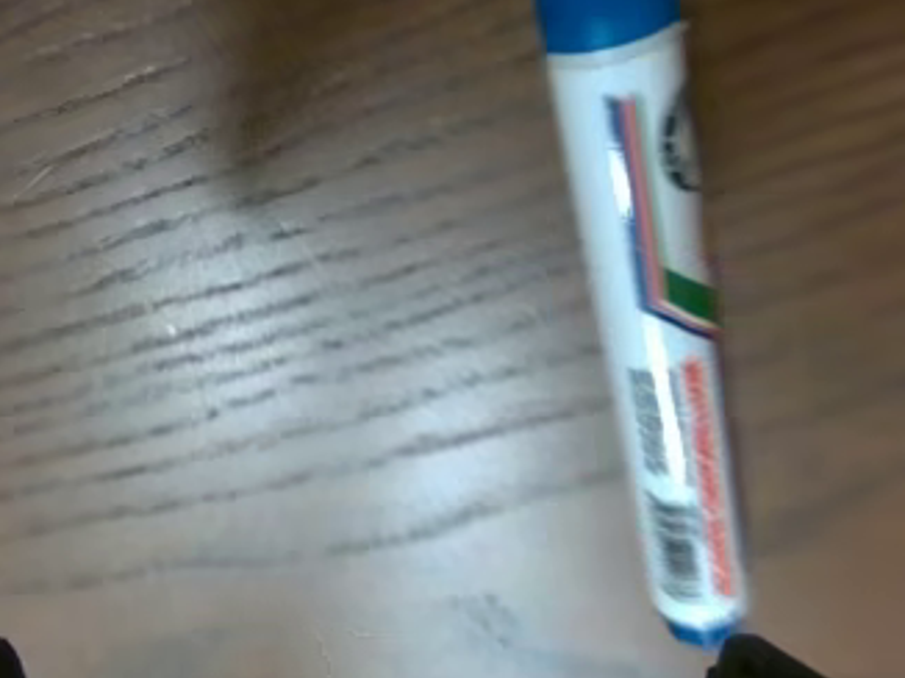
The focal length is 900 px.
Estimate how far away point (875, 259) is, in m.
0.123
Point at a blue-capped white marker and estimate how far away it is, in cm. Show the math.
Position in the image: (667, 312)
Endpoints: (588, 270), (703, 250)
Apparent span = sqrt((703 - 588)**2 + (270 - 250)**2) = 117 px
Real span ~ 1.4 cm
Distance from the camera = focal length * real span / apparent span = 900 * 1.4 / 117 = 10.8 cm
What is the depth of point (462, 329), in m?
0.135
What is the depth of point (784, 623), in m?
0.163
